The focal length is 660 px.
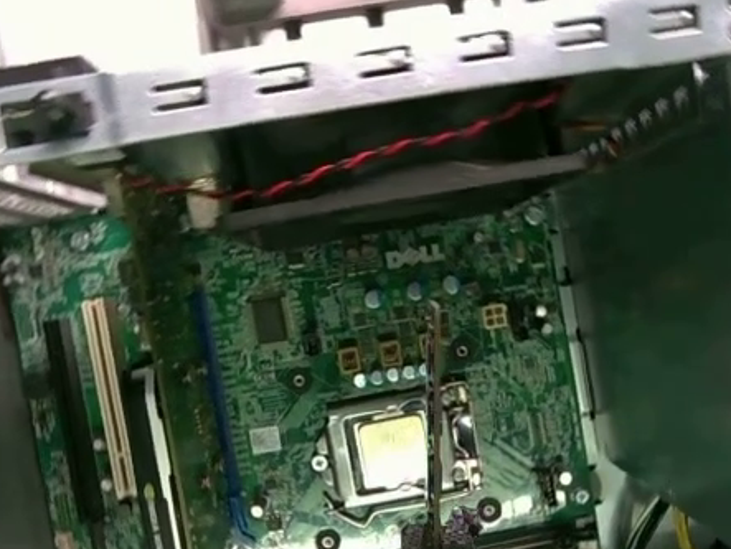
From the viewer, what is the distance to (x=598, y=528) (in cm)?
30.6

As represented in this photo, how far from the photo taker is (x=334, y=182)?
0.507 ft

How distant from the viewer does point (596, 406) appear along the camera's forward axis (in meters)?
0.297

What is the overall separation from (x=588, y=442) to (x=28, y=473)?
25.5cm

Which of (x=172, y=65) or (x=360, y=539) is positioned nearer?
(x=172, y=65)

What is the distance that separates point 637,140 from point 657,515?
0.174 m

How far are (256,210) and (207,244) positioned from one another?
0.150 metres

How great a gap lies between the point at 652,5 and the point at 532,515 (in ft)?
0.756

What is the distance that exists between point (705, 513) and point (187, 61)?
204mm

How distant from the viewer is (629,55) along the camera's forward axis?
144 millimetres

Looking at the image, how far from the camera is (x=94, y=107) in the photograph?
140 mm

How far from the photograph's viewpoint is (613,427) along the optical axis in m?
0.282

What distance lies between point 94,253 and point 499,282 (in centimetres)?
18.2

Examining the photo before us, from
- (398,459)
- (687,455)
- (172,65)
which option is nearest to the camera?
(172,65)

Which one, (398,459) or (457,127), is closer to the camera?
(457,127)

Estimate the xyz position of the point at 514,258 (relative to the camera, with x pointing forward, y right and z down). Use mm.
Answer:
(298, 68, -7)

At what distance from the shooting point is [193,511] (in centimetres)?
23.1

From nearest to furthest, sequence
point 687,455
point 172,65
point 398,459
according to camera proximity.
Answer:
1. point 172,65
2. point 687,455
3. point 398,459

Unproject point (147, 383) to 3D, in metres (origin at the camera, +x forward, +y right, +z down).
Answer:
(0.227, -0.075, 0.038)

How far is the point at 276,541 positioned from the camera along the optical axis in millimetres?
294

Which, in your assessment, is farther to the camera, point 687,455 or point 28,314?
point 28,314

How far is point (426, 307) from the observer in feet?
0.972

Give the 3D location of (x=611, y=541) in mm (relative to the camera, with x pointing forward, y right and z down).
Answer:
(305, 119, 129)
